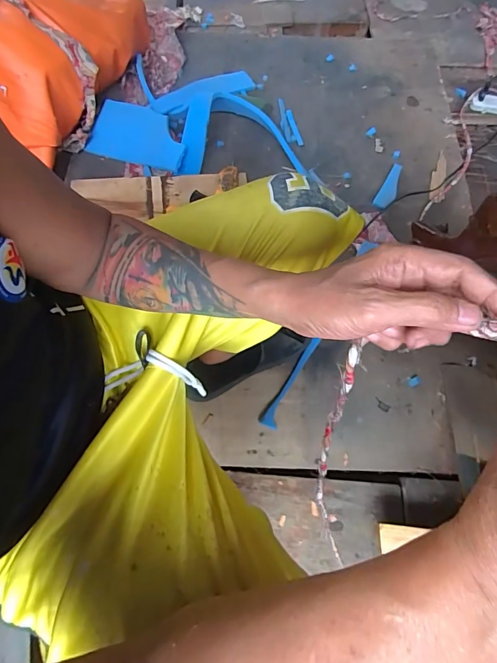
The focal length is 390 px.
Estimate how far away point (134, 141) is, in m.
0.959
